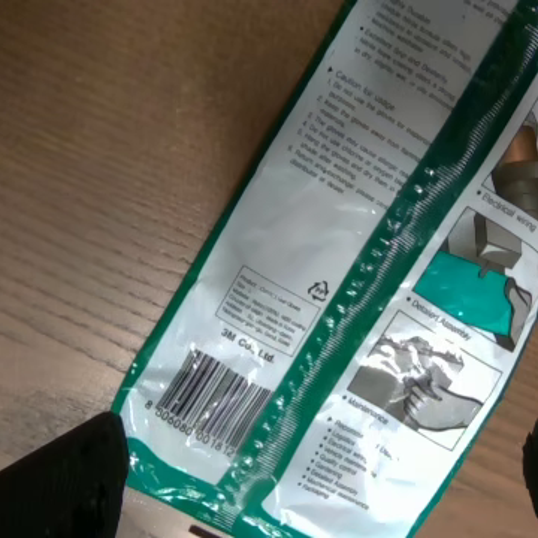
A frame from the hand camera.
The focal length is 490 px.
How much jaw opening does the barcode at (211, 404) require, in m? That'd be about 0.035 m.
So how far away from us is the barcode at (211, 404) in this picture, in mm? 191 mm or so.
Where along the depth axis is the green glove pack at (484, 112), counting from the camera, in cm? It's roughly 17.8 cm from the lens.
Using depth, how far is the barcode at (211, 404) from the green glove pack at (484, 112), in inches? Just about 6.0 in.
